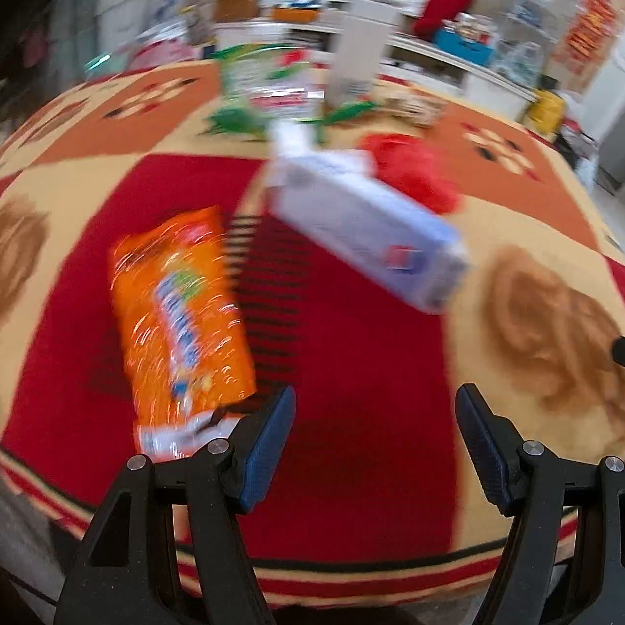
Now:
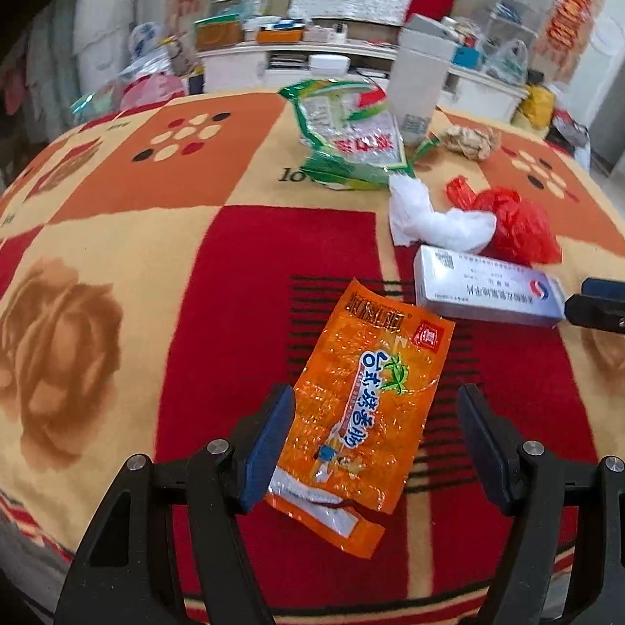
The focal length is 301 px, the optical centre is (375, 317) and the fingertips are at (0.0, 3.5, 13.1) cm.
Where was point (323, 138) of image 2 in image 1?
[245, 95]
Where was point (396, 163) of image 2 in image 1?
[310, 118]
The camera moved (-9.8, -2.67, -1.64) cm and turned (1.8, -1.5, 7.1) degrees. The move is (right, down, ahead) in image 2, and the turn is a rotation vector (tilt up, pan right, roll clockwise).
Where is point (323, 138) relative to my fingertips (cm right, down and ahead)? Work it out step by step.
Match in image 1: (245, 95)
Lens distortion: too large to triangulate
Estimated depth ≈ 22.6 cm
Right of the camera ≈ -4.5 cm
Down from the camera ≈ -15.6 cm
From the fingertips = (right, down, depth) - fingertips = (-4.5, -15.6, 22.6) - (0.0, 3.5, 13.1) = (-4.5, -19.1, 9.5) cm
Is that point where the fingertips would close? no
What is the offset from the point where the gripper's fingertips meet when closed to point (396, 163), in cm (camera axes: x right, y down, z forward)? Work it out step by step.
Match in image 1: (310, 118)
Lens distortion: too large to triangulate
Estimated depth ≈ 25.2 cm
Right of the camera ≈ 2.0 cm
Down from the camera ≈ -14.2 cm
From the fingertips = (right, down, depth) - fingertips = (2.0, -14.2, 25.2) - (0.0, 3.5, 13.1) = (2.0, -17.7, 12.1) cm
Is that point where the fingertips would close? no
